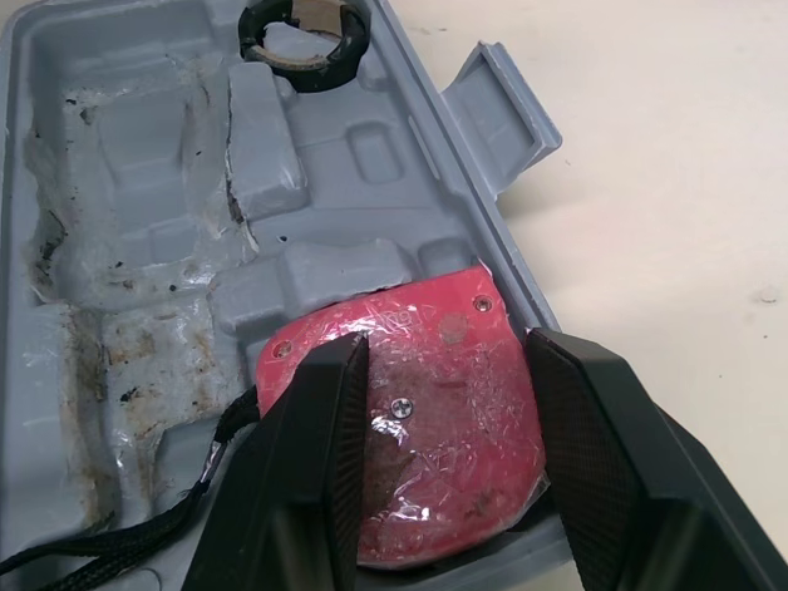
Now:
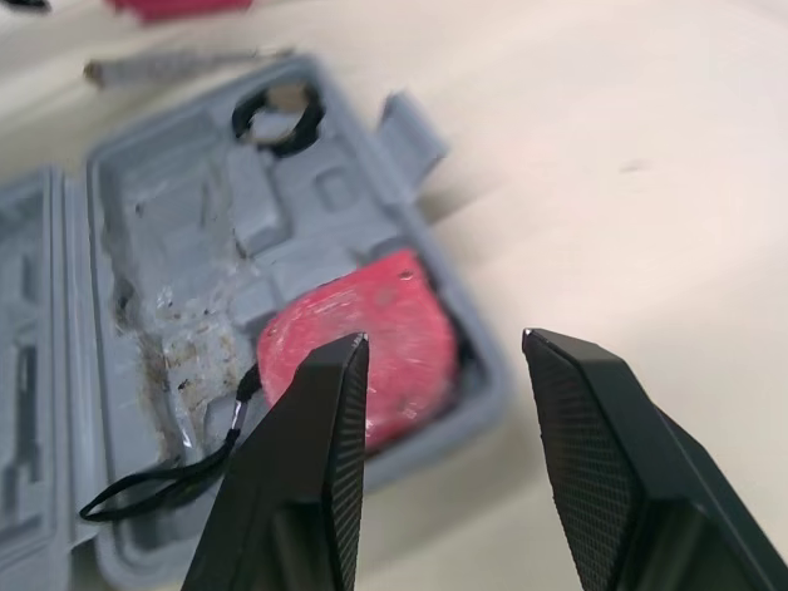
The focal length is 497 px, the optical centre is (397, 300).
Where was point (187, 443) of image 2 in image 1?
[127, 491]
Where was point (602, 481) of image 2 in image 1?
on the gripper
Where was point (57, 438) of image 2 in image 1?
out of view
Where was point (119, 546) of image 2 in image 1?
out of view
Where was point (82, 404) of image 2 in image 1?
out of view
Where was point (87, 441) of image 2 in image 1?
out of view
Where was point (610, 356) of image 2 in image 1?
on the gripper
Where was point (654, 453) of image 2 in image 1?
on the gripper
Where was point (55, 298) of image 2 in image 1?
out of view
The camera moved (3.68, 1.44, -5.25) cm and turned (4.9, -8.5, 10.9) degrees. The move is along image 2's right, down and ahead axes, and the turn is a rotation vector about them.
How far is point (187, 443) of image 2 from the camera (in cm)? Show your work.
Same point in image 1: (127, 491)
Lens distortion: small
Without the rotation = (127, 491) rotated by (-4.9, 8.5, -10.9) degrees = (250, 568)
Parallax in y = 568 - 443 = 125 px
Pixels from centre = 568 - 300 = 268 px
Depth = (focal length · move down - pixels from centre · move ahead) / parallax = (497 · 1.44 - 268 · (-5.25)) / 125 = (715.68 - (-1407)) / 125 = 2122.68 / 125 = 17.0 cm
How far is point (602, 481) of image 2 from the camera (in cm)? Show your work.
Same point in image 1: it moves with the camera, so can't triangulate
Estimated depth ≈ 6.4 cm
